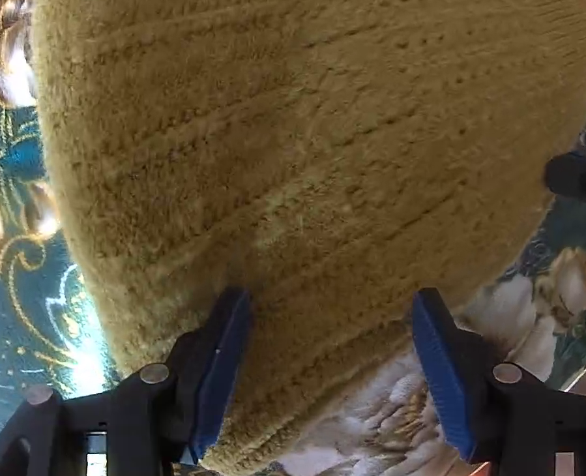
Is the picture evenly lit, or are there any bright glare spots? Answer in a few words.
Bright glare at the lower left

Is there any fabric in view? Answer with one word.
Yes

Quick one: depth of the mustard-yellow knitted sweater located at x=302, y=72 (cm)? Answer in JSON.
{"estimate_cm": 11.3}

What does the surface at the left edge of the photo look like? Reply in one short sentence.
It is a shiny, dark teal surface with swirling gold patterns.

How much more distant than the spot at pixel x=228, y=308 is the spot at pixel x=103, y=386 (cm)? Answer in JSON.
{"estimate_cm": 10.2}

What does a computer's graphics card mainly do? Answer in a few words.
Renders images for the display

